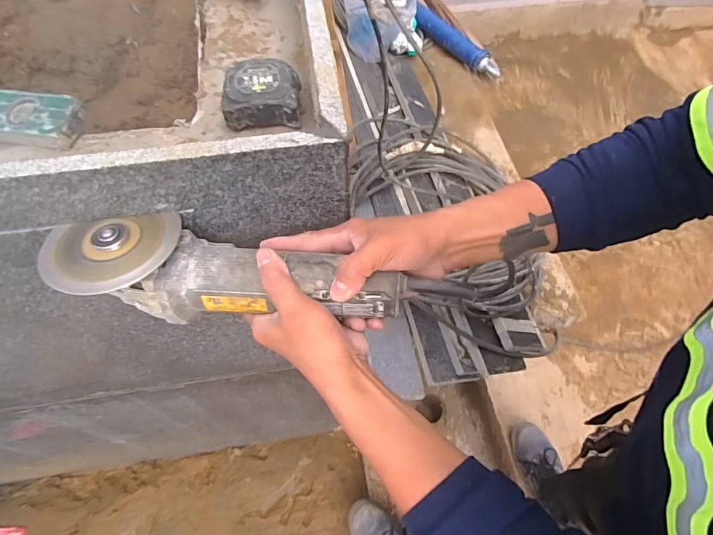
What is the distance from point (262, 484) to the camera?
1196mm

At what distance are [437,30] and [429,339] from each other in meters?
0.981

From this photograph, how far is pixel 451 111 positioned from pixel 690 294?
109.3 centimetres

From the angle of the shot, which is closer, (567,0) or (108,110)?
(108,110)

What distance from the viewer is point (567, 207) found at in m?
0.354

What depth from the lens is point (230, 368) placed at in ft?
2.312

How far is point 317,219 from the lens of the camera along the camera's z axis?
15.94 inches

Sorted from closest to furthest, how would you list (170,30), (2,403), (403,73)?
(2,403) → (170,30) → (403,73)

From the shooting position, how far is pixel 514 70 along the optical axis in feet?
7.511

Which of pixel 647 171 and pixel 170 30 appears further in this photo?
pixel 170 30

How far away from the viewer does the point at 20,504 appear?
117.1cm

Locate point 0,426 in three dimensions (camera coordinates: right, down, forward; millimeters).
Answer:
(-664, 296, 786)

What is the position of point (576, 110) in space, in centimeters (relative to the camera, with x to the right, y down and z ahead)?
(110.7, -79.0, 211.9)

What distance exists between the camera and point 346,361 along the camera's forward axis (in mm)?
330

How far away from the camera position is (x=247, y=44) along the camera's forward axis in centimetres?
57.5

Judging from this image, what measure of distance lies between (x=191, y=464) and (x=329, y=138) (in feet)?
3.980

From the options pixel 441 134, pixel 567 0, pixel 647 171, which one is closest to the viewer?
pixel 647 171

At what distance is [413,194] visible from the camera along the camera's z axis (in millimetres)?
854

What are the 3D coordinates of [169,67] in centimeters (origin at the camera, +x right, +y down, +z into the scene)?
(-34.8, -37.3, 78.6)

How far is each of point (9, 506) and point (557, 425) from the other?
1.587 m

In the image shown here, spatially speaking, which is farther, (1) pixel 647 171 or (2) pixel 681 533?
(1) pixel 647 171

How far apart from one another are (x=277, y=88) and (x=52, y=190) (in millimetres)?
240

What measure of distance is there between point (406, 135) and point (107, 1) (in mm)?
636
